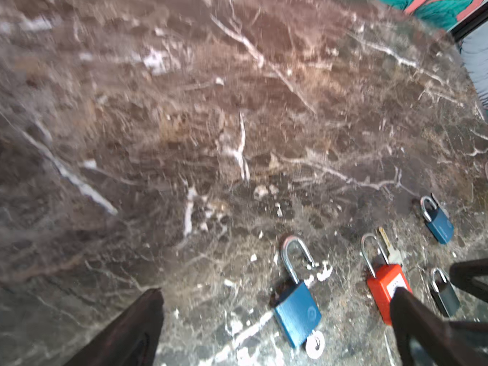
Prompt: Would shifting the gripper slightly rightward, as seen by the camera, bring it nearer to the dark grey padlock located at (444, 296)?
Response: yes

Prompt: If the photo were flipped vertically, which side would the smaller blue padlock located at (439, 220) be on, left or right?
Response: right

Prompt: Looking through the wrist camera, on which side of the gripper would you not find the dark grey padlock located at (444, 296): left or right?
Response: left

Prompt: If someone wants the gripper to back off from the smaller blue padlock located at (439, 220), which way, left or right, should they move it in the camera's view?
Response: left

